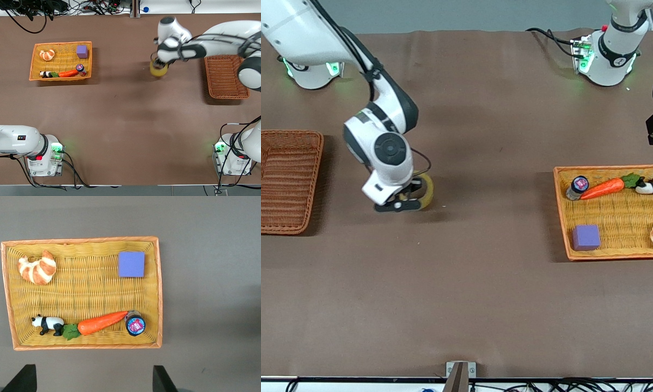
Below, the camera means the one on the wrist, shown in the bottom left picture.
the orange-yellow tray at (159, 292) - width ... 10.9 inches
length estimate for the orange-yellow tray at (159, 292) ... 15.6 inches
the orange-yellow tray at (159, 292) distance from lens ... 19.4 inches
